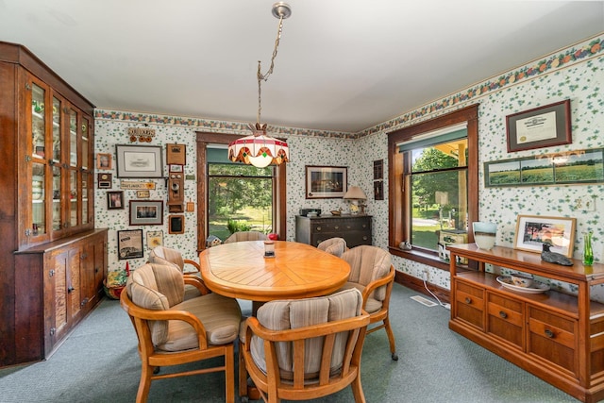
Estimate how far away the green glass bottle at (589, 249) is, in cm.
202.0
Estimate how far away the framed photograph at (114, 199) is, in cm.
395.2
